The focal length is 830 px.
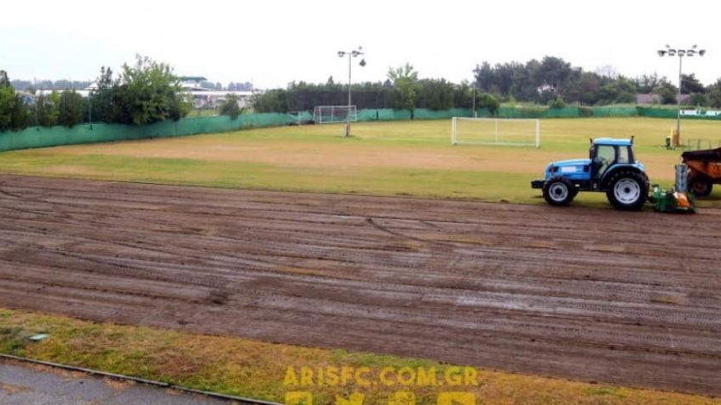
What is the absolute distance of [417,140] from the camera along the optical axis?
56.4 m

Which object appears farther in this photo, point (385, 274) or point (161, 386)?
point (385, 274)

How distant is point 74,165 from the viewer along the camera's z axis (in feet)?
125

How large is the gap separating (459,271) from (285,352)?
6.06 metres

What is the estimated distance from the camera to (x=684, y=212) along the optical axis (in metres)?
24.5

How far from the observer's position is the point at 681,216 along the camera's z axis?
23907 mm

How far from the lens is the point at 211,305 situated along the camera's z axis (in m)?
14.6

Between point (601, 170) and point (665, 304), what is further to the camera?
point (601, 170)

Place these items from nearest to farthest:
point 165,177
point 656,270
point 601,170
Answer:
point 656,270, point 601,170, point 165,177

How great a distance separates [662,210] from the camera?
24618 mm

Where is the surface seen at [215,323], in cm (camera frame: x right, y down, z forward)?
(-237, 198, 1360)

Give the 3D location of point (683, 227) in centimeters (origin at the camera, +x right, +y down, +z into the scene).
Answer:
(874, 67, 2217)

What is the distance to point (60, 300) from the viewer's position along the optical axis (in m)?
15.0

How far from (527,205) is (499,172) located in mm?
9610

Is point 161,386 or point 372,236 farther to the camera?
point 372,236

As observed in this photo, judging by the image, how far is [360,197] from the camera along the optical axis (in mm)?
27430

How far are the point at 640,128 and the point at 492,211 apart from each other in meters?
54.0

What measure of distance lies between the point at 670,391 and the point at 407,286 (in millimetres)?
6299

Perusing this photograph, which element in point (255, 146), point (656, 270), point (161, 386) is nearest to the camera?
point (161, 386)

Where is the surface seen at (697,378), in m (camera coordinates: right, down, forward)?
(4.51, 2.35, 10.95)

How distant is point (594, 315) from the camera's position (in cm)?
1391

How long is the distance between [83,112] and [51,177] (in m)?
21.2

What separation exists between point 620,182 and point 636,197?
2.15ft
